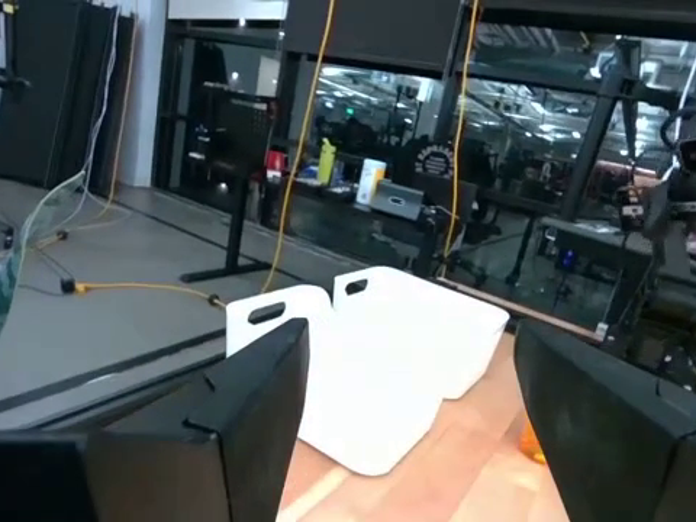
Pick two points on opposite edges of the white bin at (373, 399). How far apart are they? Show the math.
Physical span ≈ 22.3 cm
Edge pixels: (230, 303), (428, 430)
Span in the image = √((428 − 230)² + (430 − 303)²) = 235 px
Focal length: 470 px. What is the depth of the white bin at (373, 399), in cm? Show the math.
Distance = focal length × physical span ÷ span in the image = 470 × 22.3 ÷ 235 = 44.6 cm
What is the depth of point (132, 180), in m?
4.178
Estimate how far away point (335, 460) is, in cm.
38.2
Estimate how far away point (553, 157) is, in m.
2.708
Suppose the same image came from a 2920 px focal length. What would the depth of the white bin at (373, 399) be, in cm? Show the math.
Distance = focal length × physical span ÷ span in the image = 2920 × 22.3 ÷ 235 = 277.1 cm
